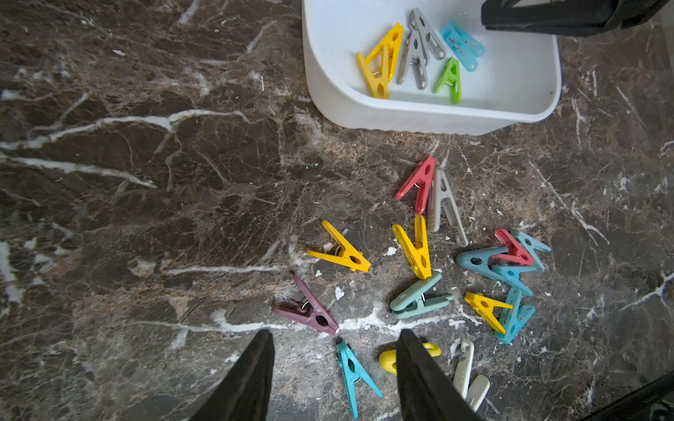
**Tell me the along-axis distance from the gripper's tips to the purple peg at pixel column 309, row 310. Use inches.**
~3.0 in.

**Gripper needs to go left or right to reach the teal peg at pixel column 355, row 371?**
Right.

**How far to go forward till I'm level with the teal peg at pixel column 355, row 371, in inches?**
~2.2 in.

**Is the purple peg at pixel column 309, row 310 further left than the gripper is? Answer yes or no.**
Yes.

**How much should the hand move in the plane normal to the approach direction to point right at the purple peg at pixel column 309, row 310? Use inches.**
Left by 0.8 in and down by 2.6 in.

